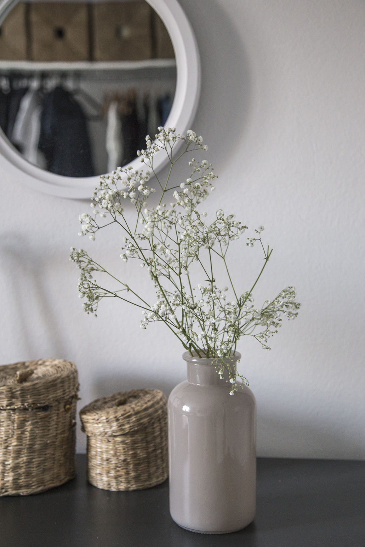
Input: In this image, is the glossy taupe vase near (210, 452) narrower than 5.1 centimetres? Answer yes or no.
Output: no
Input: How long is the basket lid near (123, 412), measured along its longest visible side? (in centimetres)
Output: 12.1
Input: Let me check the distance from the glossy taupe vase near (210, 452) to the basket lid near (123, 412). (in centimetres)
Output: 15.8
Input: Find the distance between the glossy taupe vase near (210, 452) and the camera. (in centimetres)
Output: 86.1
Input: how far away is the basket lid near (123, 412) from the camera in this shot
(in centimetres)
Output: 96.4
